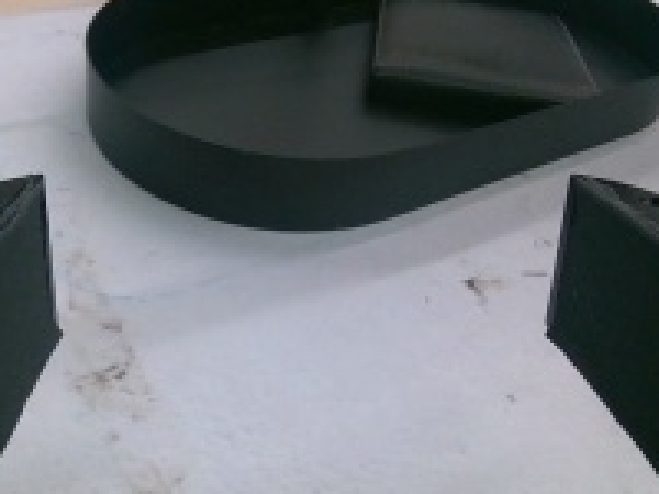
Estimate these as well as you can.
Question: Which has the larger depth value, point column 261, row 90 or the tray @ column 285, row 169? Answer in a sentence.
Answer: Between point column 261, row 90 and the tray @ column 285, row 169, the one lying at greater depth is point column 261, row 90.

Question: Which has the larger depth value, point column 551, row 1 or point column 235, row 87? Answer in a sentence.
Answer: Between point column 551, row 1 and point column 235, row 87, the one lying at greater depth is point column 551, row 1.

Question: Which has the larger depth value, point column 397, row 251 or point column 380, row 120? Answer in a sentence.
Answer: Between point column 397, row 251 and point column 380, row 120, the one lying at greater depth is point column 380, row 120.

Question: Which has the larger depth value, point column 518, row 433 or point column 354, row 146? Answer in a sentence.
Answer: Between point column 518, row 433 and point column 354, row 146, the one lying at greater depth is point column 354, row 146.

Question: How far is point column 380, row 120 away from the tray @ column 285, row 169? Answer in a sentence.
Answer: The estimated distance from the tray @ column 285, row 169 to point column 380, row 120 is 0.096 m.

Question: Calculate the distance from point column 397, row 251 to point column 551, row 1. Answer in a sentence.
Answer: Taking depth into account, point column 397, row 251 and point column 551, row 1 are 0.245 m apart.

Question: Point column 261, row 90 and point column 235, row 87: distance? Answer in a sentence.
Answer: The estimated distance from point column 235, row 87 to point column 261, row 90 is 0.012 m.

